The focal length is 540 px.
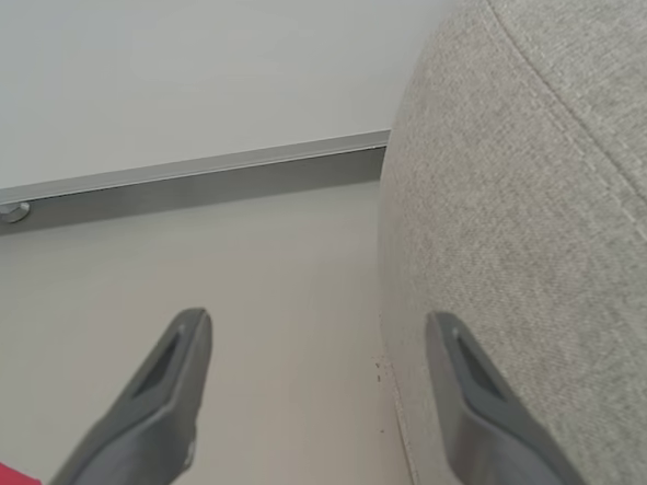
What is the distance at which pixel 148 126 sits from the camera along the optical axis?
1.821 feet

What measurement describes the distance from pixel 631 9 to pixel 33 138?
547 millimetres

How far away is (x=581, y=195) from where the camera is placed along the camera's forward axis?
14.2 cm

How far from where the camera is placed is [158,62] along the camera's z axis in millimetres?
511

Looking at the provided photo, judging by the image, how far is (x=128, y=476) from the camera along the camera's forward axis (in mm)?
69

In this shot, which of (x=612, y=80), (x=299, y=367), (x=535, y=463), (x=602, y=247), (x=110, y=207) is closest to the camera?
(x=535, y=463)

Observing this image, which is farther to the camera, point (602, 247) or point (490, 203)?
point (490, 203)

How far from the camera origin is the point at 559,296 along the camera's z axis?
136 millimetres

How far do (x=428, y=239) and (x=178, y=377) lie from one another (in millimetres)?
136

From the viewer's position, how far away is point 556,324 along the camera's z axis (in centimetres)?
13.4

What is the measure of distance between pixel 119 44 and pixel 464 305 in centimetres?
44.5

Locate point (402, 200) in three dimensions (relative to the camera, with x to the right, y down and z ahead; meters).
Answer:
(0.034, -0.017, 0.237)

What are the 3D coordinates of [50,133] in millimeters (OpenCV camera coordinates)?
(-280, -112, 547)

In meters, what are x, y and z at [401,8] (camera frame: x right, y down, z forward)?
(0.069, -0.210, 0.504)

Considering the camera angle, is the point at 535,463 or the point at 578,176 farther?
the point at 578,176

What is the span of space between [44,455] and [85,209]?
0.33 metres

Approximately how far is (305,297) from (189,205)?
211 mm

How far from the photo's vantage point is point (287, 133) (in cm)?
58.0

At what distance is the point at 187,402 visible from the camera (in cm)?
8.7

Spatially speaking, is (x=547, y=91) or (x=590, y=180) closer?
(x=590, y=180)

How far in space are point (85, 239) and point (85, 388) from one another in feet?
0.69

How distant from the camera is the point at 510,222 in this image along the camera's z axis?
0.16 metres

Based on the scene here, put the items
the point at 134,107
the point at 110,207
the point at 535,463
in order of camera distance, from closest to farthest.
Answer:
the point at 535,463 < the point at 134,107 < the point at 110,207
